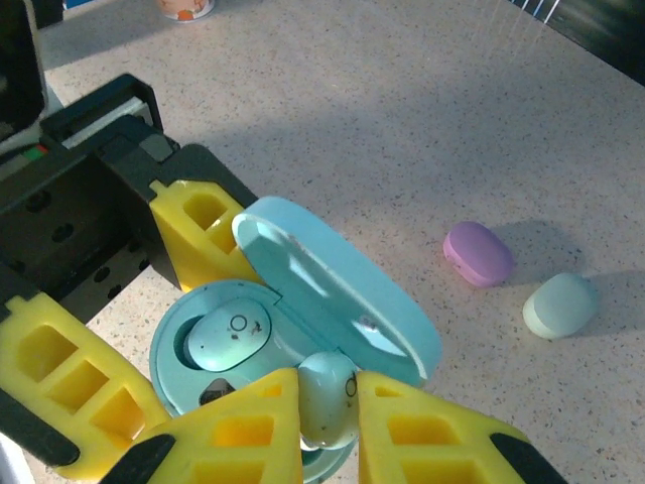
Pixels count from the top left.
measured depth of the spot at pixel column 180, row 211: 0.112 metres
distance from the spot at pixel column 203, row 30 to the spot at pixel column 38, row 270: 0.460 metres
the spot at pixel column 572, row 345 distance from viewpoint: 0.317 metres
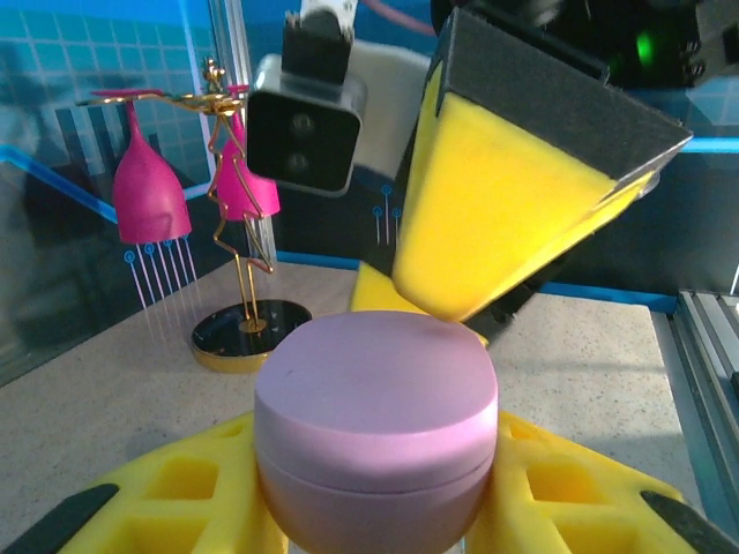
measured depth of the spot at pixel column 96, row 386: 0.513 metres
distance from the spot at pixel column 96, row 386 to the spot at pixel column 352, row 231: 0.480 metres
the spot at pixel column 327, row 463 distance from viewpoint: 0.057 metres
